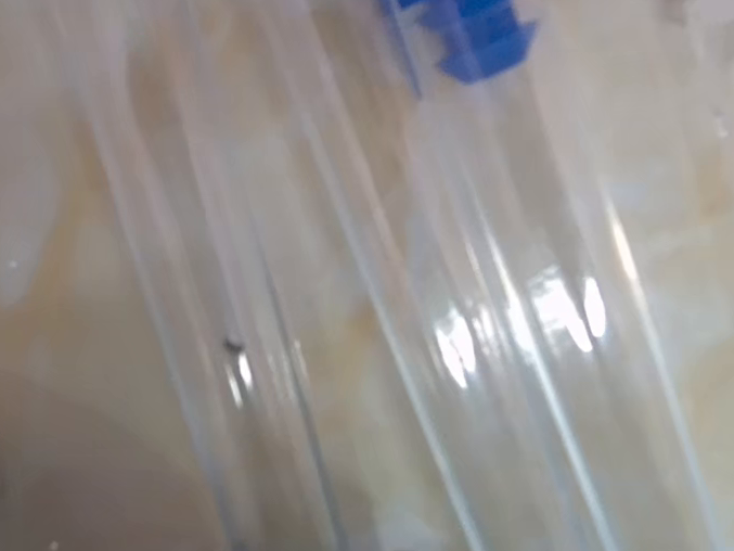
Measured in 3D, the distance from the spot at column 11, row 168 to the spot at column 549, row 207 is sixty-nine millimetres.
Measured from the camera, the spot at column 549, row 428 is one hundred five millimetres away.
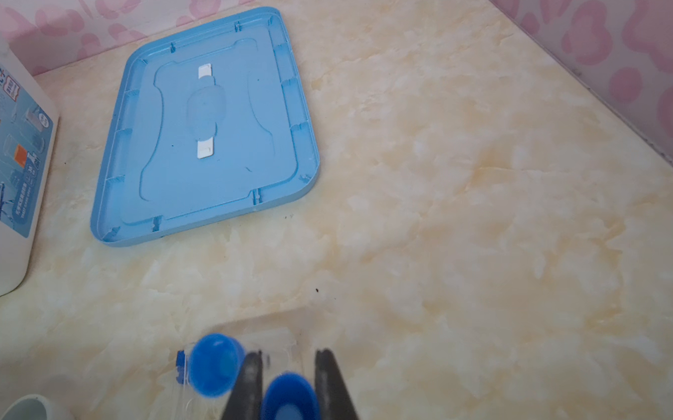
Measured in 3D, the distance from the spot at column 149, row 61 to the spot at column 175, row 270 is three hundred thirty-nine millimetres.
Measured from the camera, the spot at column 175, row 270 is two hundred ninety-eight millimetres away.
